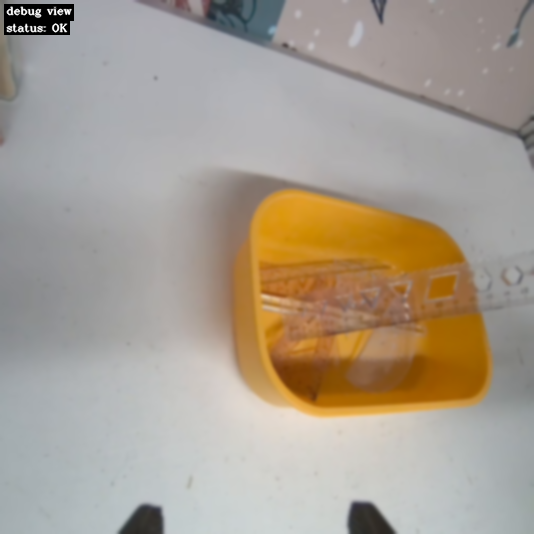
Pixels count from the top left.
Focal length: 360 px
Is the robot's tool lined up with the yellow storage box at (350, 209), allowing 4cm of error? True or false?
false
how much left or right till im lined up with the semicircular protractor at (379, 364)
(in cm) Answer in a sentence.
Relative to the jaws, the side-to-side position of the semicircular protractor at (379, 364) is 12.0cm to the right.
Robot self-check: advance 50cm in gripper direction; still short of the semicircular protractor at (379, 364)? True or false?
false
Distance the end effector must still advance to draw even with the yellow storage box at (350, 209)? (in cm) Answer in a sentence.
The forward offset of the yellow storage box at (350, 209) from the gripper's fingertips along the gripper's axis is 25.5cm.
